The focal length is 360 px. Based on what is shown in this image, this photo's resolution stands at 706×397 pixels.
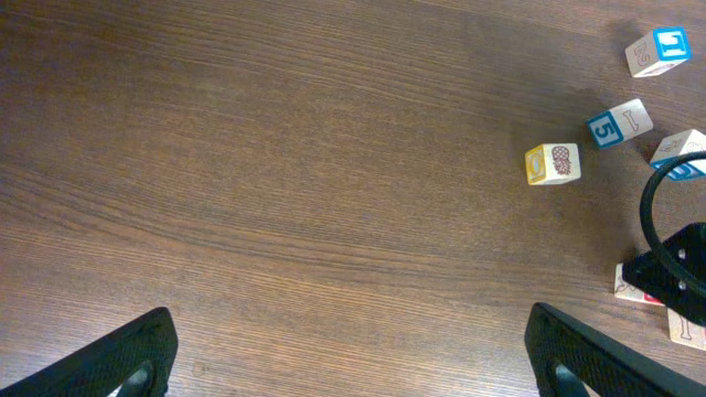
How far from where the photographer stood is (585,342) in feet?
0.239

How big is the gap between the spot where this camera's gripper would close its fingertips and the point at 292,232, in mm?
221

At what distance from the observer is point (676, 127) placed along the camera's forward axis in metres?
0.341

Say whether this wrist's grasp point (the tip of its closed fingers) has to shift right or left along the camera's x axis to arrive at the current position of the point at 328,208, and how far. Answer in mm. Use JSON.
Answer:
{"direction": "left", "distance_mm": 21}

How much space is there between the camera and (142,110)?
1.047 feet

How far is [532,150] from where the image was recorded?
0.316 metres

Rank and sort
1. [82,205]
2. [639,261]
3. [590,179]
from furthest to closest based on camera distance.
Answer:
[590,179]
[82,205]
[639,261]

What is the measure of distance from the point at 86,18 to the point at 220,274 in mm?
270

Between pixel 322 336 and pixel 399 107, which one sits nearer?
pixel 322 336

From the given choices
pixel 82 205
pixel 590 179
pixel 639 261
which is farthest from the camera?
pixel 590 179

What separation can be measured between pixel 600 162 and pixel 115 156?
441 mm

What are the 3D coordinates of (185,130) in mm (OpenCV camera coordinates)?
(-150, -61, 318)

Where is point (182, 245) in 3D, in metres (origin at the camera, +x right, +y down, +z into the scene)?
(-0.146, 0.039, 0.303)

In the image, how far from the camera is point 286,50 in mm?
334

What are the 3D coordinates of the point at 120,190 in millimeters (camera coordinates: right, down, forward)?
(-202, -8, 308)

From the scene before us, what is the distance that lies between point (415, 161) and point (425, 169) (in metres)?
0.011

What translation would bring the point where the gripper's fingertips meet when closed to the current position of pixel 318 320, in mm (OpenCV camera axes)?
(-29, 68, 205)

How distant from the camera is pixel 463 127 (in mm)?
331

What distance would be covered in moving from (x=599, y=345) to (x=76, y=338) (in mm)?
360

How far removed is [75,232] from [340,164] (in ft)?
0.762

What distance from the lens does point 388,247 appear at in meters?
0.312

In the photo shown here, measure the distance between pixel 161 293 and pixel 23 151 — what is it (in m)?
0.175

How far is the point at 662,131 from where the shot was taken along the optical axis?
34.0cm

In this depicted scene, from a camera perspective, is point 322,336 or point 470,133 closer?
point 322,336

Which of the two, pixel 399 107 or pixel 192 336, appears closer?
pixel 192 336

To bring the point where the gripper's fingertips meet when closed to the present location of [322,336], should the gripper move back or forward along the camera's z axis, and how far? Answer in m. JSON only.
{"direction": "forward", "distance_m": 0.203}

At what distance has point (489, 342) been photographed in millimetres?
304
